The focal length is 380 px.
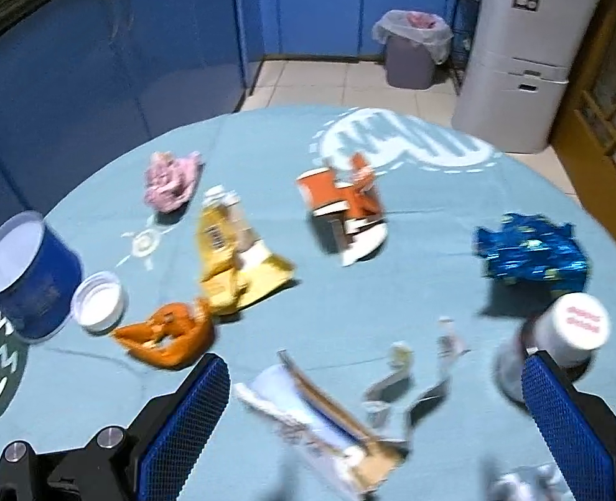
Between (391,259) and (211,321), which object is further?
(391,259)

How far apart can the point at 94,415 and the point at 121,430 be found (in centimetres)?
16.0

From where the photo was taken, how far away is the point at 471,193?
280 millimetres

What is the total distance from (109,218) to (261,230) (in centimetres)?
13.5

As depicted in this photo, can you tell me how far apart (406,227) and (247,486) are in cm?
19.5

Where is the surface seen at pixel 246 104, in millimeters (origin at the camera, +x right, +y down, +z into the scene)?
(-267, -592, 1488)

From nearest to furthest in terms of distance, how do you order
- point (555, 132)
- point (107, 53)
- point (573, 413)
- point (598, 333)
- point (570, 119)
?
point (573, 413)
point (598, 333)
point (107, 53)
point (570, 119)
point (555, 132)

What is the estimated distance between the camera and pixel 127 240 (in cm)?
27.3

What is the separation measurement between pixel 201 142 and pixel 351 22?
150.7cm

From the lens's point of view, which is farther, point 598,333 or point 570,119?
point 570,119

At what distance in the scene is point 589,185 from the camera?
3.239 ft

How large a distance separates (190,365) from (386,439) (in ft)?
0.391

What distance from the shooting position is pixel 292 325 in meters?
0.223

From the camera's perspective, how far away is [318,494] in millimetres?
163

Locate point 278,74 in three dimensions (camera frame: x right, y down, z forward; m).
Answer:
(-0.159, -0.802, 1.631)

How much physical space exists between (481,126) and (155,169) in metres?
1.209

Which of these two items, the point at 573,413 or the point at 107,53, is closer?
the point at 573,413

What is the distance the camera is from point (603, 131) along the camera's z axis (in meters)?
0.896

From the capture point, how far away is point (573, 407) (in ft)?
0.225

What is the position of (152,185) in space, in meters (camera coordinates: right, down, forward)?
(-0.122, -0.050, 0.277)

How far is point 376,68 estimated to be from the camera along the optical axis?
1628mm

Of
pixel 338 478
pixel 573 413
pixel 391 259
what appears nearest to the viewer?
pixel 573 413

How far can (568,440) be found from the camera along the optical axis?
0.219ft
